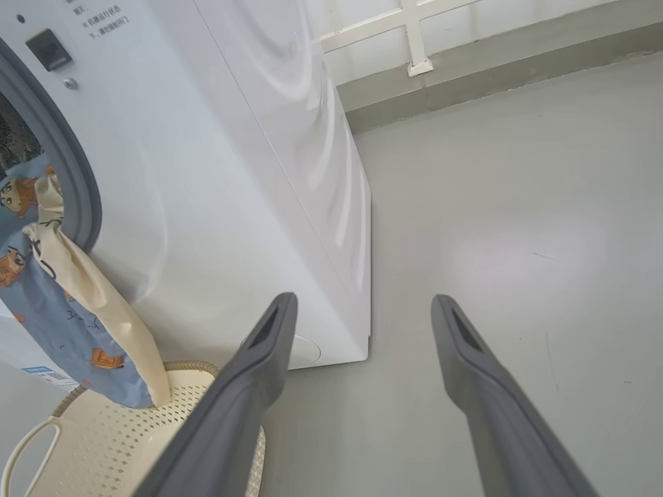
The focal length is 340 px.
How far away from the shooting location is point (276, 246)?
0.300m

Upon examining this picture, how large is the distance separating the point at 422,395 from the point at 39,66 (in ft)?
1.515

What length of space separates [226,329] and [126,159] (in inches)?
8.53

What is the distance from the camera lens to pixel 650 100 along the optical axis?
629mm

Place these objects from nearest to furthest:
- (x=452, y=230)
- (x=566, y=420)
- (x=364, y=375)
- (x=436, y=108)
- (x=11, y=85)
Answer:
1. (x=11, y=85)
2. (x=566, y=420)
3. (x=364, y=375)
4. (x=452, y=230)
5. (x=436, y=108)

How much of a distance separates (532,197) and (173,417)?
67.4 cm

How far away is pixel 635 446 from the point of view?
283mm

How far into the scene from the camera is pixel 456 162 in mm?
724

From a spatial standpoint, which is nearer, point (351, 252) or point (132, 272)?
point (132, 272)

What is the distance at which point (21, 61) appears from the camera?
8.93 inches

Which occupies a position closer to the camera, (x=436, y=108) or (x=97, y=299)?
(x=97, y=299)

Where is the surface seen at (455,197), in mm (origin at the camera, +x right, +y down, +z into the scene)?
(244, -99, 644)

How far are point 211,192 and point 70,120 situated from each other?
11.4 cm

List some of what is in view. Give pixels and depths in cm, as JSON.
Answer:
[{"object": "white washer", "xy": [243, 173], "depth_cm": 25.2}, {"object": "kerb", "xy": [567, 63], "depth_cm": 78.7}]

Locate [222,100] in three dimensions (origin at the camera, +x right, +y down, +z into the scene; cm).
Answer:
(-7.4, -10.1, 23.2)

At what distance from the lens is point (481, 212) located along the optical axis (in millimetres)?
588

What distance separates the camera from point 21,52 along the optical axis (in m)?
0.221

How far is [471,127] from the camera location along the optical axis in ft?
2.624
